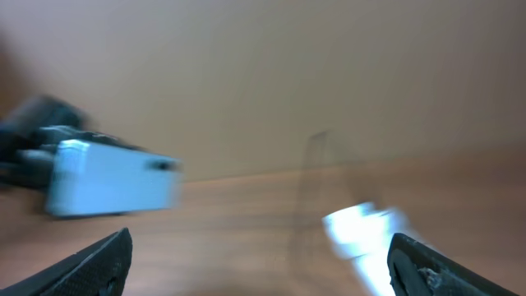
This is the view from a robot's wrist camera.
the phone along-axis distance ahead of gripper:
0.162 m
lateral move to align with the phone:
0.156 m left
